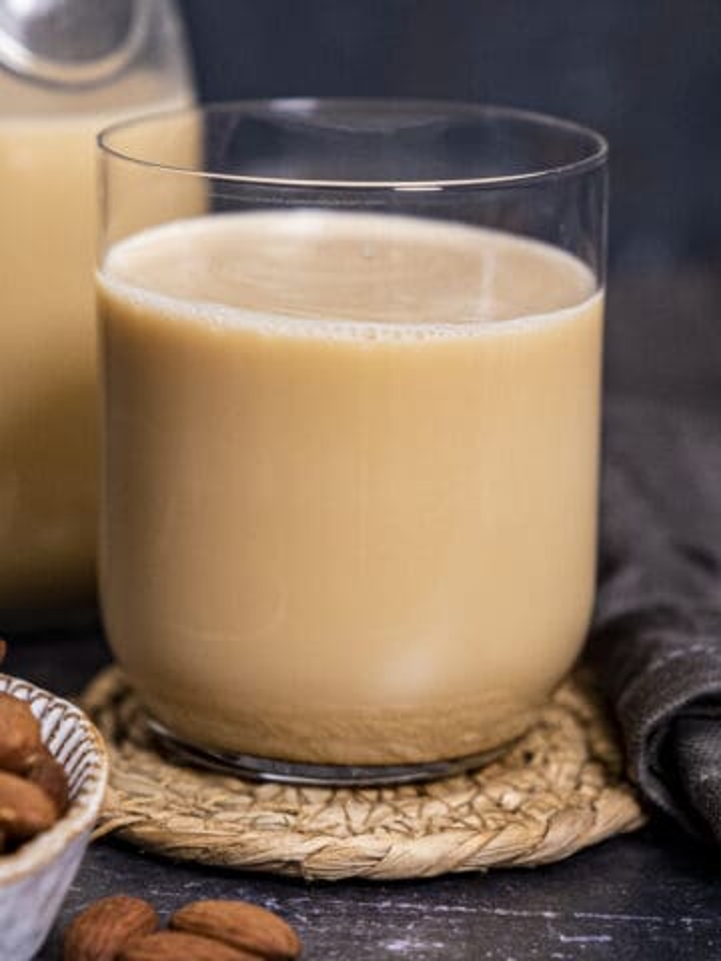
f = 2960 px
<question>Would you mind estimating how wide the glass of almond milk at (351, 425) is (centimeters)?</question>
<answer>It's about 7.7cm across.</answer>
<question>How far into the scene is the glass of almond milk at (351, 425), counting from the camera (centimeters)?</question>
<answer>Maybe 44.8cm.</answer>
<question>Can you tell how far the thick glass base at (317, 769) is from the camera (centimeters)?</question>
<answer>47.4cm, roughly.</answer>
<question>Give an estimate of the overall length of the glass rim at (369, 185). Answer in centimeters.</question>
<answer>Somewhere around 8.1cm.</answer>
